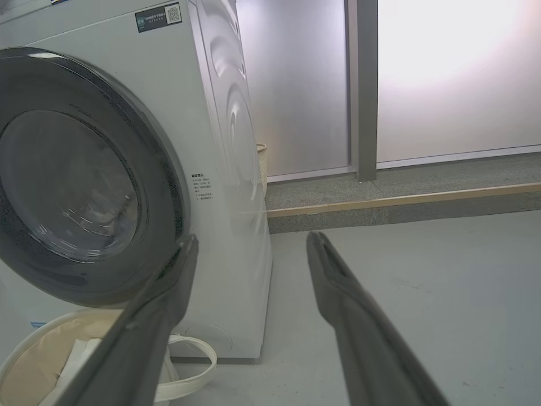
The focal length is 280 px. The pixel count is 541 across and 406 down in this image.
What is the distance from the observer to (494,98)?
1.316 meters

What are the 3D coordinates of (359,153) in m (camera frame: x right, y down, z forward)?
(0.425, -0.238, 1.359)

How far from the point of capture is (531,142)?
54.60 inches

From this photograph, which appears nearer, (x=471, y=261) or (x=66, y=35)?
(x=66, y=35)

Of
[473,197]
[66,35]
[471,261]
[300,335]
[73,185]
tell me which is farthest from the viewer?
[473,197]

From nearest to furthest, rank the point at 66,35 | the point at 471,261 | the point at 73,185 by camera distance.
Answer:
the point at 66,35 < the point at 73,185 < the point at 471,261

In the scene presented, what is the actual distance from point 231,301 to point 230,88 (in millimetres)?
437

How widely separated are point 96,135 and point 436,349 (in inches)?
33.45

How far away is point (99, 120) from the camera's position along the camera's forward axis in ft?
1.430

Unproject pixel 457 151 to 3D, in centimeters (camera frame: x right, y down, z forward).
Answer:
(93.4, -25.7, 142.7)

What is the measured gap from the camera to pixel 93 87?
1.294ft

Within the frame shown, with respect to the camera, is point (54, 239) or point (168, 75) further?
point (54, 239)

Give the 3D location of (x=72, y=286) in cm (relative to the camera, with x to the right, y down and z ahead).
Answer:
(-41.8, 17.8, 55.3)

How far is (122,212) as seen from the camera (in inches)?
24.49

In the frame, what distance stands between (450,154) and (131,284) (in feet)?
5.070

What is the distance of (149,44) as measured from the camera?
394mm

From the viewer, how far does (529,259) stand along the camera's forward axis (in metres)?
0.911

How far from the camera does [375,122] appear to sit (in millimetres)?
1308

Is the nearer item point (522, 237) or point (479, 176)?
point (522, 237)

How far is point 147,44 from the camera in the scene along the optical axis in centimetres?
39.4

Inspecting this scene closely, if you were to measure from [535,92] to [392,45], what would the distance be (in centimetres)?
70.4

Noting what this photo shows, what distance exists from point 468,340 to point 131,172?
0.826 m

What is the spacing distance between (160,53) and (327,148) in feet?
3.781
